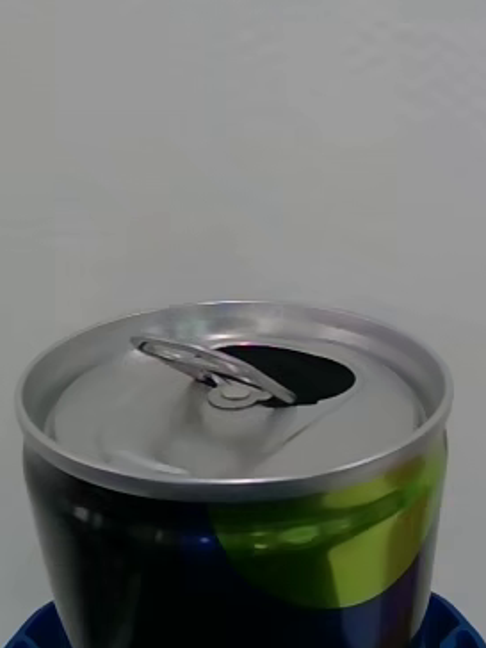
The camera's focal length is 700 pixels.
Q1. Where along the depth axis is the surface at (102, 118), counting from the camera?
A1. ~16.5cm

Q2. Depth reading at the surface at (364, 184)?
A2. ~16.8cm

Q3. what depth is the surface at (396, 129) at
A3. ~16.5cm

